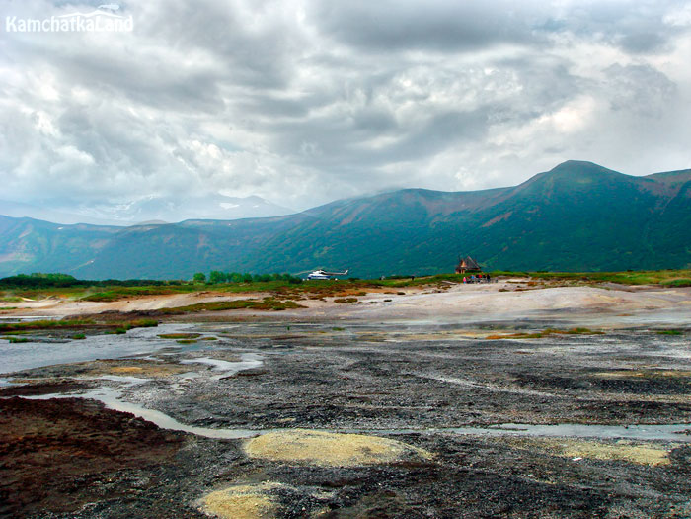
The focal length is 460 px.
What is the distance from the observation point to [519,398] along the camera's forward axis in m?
17.5

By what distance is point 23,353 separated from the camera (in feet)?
115

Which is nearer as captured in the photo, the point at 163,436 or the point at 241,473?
the point at 241,473

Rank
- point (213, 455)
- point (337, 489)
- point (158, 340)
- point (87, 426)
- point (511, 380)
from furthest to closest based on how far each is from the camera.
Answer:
point (158, 340) → point (511, 380) → point (87, 426) → point (213, 455) → point (337, 489)

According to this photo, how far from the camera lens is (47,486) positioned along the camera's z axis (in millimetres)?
9797

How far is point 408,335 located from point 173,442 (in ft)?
104

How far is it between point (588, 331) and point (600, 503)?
34738 millimetres

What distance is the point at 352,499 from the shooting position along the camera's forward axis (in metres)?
9.00

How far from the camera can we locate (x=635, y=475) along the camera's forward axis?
9992 millimetres

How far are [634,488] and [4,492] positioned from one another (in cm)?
1277

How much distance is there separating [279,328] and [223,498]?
148 ft

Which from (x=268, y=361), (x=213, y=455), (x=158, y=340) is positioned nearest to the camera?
(x=213, y=455)

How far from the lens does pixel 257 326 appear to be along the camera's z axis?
5694cm

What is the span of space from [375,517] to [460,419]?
7566 millimetres

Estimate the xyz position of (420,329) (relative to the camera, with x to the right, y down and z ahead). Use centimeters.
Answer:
(780, 734, 4838)

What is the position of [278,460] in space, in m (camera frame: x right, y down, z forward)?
(-1.62, 4.88, 11.26)

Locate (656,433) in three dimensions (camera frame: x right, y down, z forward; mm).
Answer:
(8891, 4960, 13195)

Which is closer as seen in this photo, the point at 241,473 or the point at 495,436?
the point at 241,473

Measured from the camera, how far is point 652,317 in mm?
49812

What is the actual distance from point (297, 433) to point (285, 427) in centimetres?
132

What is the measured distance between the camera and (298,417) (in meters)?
15.6

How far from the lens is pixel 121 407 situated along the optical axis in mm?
17406

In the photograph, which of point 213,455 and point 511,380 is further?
point 511,380
